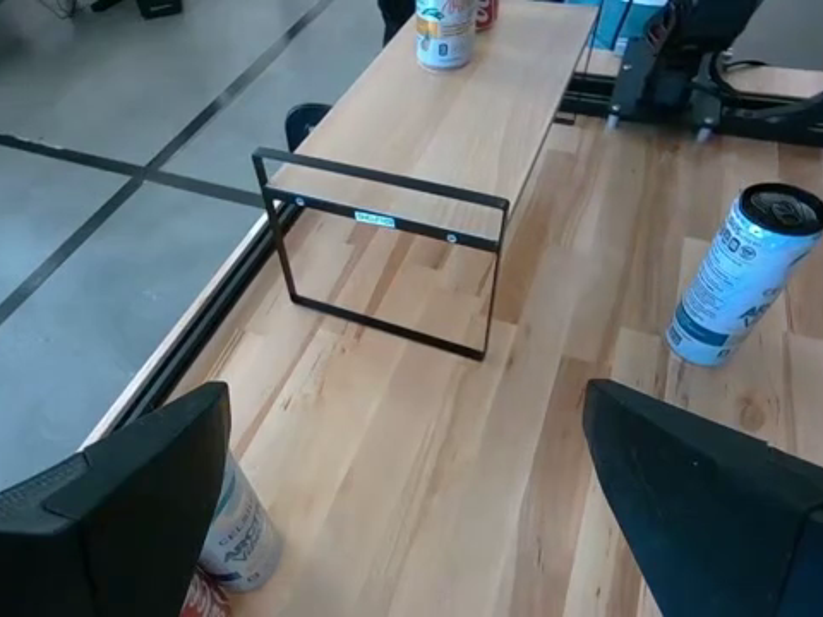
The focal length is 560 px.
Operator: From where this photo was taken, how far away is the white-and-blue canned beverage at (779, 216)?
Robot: 37.0 centimetres
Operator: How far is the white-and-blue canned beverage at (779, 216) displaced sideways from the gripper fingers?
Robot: right by 27.2 centimetres
